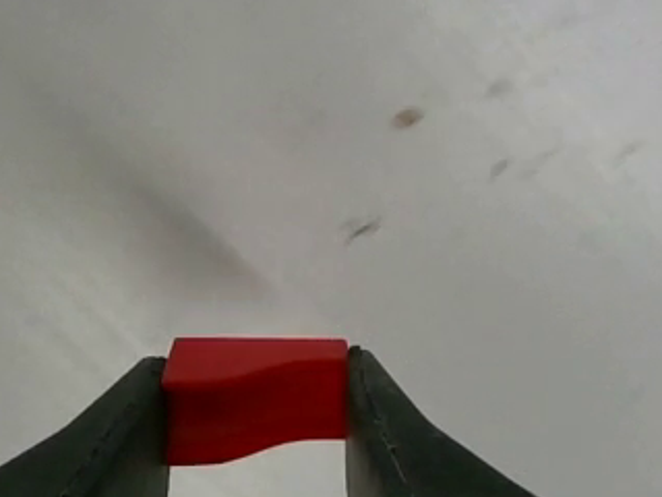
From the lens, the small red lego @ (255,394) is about 13.4 cm away.
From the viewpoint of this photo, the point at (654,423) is 21.6 cm away.
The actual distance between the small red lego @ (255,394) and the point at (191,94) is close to 7.5 cm.
